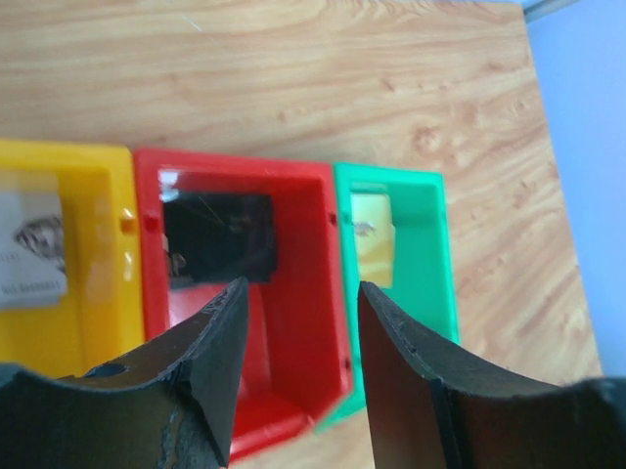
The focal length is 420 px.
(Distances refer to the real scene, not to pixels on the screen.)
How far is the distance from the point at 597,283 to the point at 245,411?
29.28 inches

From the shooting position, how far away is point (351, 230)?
10.49 inches

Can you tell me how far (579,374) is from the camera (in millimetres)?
701

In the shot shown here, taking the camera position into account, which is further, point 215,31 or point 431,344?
point 215,31

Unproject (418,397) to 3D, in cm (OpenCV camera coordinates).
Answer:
(1.7, 2.7, 7.0)

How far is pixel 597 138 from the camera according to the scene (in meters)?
0.697

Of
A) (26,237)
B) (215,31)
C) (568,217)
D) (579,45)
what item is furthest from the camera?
(568,217)

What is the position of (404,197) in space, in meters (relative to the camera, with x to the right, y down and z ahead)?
(0.075, -0.030, 0.352)

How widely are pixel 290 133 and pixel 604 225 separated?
2.133 feet

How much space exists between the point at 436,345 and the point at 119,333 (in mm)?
142

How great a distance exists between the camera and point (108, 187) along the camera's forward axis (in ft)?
0.594

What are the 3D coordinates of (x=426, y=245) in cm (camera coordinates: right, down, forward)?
(9.2, 0.9, 34.4)

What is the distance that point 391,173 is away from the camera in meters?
0.299

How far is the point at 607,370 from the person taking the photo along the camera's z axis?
0.787 meters

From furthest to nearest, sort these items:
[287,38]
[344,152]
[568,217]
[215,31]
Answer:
1. [568,217]
2. [344,152]
3. [287,38]
4. [215,31]

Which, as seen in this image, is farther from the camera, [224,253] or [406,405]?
[224,253]

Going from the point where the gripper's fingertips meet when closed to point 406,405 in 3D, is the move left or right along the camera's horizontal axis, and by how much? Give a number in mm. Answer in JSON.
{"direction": "right", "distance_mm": 21}

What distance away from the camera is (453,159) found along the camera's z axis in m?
0.503

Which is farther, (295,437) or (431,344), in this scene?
(295,437)

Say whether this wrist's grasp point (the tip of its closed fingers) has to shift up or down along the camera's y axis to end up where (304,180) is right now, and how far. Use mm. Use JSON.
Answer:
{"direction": "up", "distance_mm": 51}

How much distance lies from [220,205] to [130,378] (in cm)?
20.3

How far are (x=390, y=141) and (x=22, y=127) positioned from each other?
31.3 cm

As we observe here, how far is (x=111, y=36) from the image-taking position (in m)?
0.259

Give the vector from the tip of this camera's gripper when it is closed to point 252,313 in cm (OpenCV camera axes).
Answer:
(-4.0, 3.8, 15.4)

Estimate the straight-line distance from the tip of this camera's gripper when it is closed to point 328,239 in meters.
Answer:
0.108

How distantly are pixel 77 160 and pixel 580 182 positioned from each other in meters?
0.794

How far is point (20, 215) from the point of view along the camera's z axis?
0.209 metres
